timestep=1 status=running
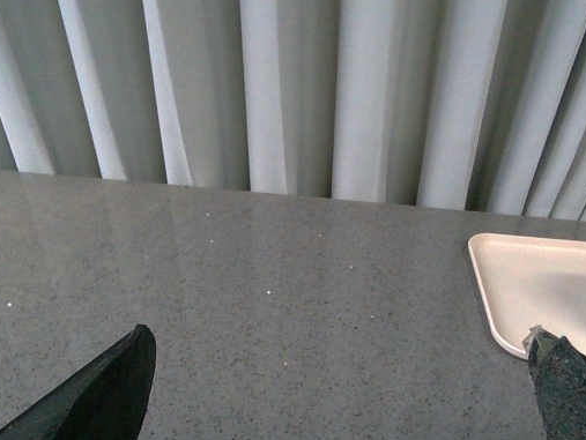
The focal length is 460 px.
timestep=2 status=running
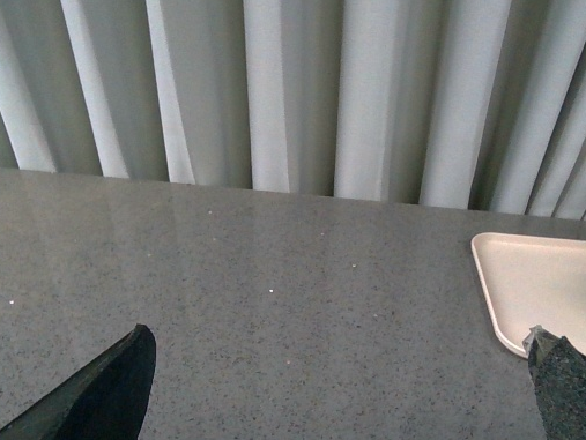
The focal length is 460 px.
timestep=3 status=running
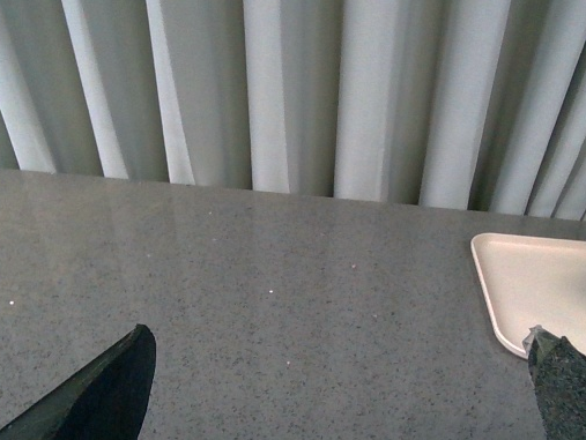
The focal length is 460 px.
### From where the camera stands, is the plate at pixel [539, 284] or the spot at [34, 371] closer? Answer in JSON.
{"answer": "spot at [34, 371]"}

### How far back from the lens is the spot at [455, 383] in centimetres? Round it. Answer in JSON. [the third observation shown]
{"answer_cm": 39}

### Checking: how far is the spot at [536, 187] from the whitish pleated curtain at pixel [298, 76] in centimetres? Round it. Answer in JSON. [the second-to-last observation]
{"answer_cm": 37}

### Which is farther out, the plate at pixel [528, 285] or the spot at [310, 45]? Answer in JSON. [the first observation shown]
{"answer": "spot at [310, 45]"}

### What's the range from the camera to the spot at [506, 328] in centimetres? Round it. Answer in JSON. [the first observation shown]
{"answer_cm": 45}

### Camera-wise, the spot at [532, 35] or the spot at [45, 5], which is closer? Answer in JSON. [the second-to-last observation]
{"answer": "spot at [532, 35]"}

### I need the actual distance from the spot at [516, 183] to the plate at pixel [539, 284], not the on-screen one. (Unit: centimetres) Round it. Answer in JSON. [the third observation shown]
{"answer_cm": 19}

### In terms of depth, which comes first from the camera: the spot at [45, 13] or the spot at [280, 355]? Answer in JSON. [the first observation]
{"answer": "spot at [280, 355]"}

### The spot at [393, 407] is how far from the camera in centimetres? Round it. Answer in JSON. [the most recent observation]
{"answer_cm": 37}

